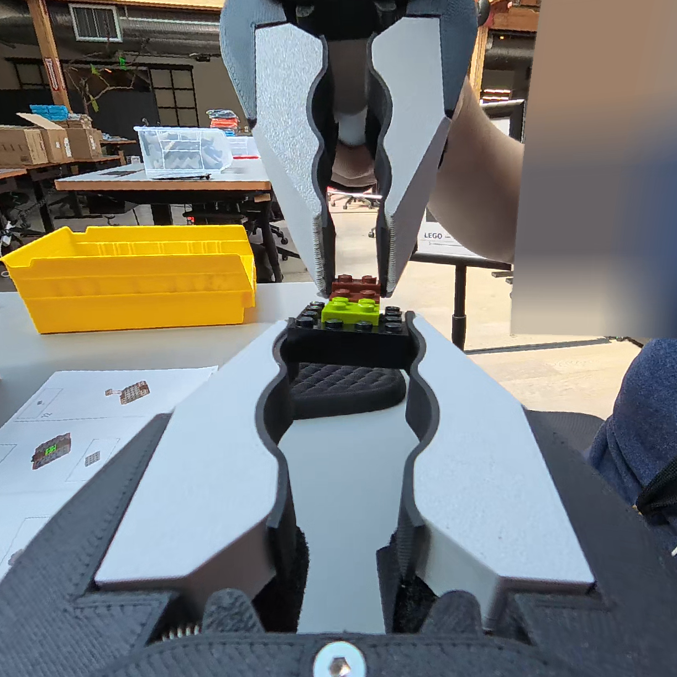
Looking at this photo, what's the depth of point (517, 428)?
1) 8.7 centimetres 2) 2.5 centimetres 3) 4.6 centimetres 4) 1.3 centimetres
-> 1
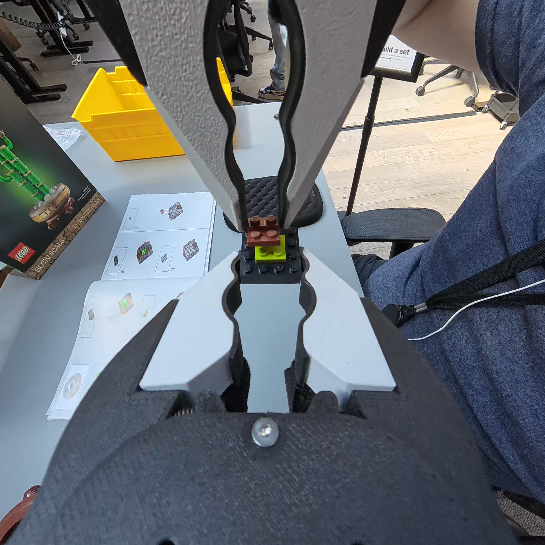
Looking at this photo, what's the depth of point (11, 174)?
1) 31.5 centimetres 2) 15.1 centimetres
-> 1
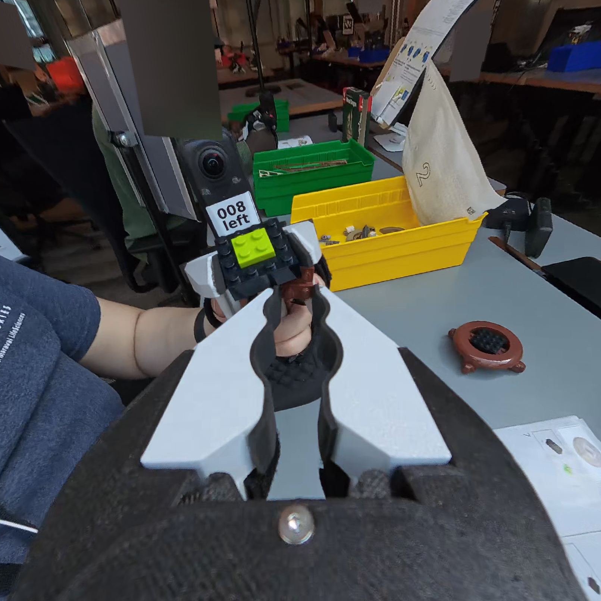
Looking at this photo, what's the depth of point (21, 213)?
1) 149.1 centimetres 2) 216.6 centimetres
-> 2
